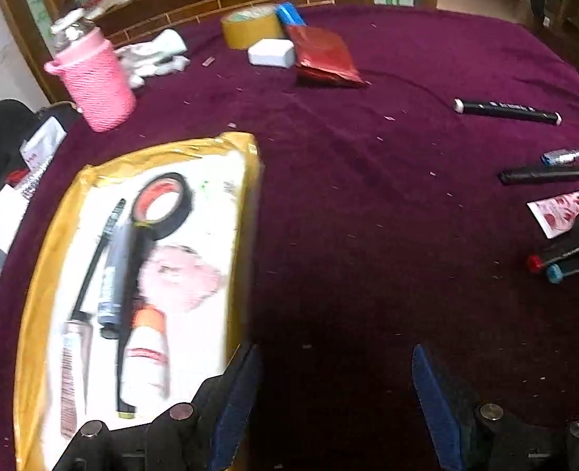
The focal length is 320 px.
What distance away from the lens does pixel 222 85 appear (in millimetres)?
393

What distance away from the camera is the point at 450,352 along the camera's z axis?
0.569 feet

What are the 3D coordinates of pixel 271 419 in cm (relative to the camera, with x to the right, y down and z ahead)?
(-1.4, 11.0, 17.1)

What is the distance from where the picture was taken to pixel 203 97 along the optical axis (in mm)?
383

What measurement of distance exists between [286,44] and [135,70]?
0.850 ft

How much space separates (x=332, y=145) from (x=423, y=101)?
13.0 centimetres

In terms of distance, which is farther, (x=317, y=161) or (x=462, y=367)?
(x=317, y=161)

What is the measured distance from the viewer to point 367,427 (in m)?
0.159

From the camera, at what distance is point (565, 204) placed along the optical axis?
0.205 m

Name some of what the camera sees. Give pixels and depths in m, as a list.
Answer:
- pink knitted bottle sleeve [94,80]: 0.326 m
- tabletop [412,69]: 0.360 m

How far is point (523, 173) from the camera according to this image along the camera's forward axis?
22.9 cm

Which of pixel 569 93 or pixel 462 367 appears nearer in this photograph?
pixel 462 367

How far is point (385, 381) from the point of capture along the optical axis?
17.2 cm

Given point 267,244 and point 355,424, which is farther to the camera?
point 267,244

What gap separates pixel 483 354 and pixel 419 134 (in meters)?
0.211

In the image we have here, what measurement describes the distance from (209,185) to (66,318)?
17.3 cm

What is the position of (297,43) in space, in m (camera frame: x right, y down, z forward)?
(0.002, -0.249, 0.365)

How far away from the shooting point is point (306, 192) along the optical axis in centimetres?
26.3
